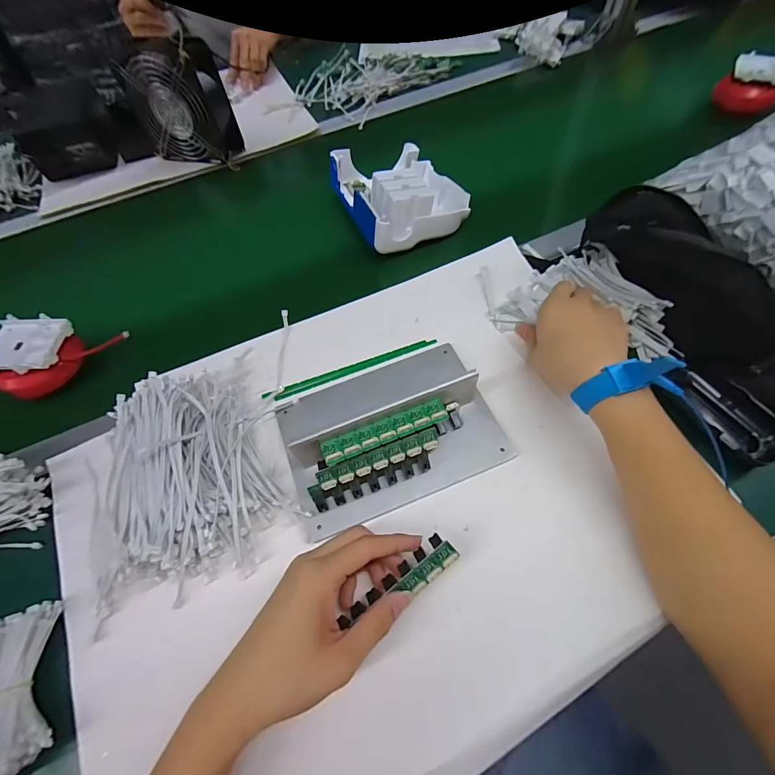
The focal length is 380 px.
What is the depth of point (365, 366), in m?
0.414
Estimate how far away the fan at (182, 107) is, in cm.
58.9
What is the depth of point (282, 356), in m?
0.424
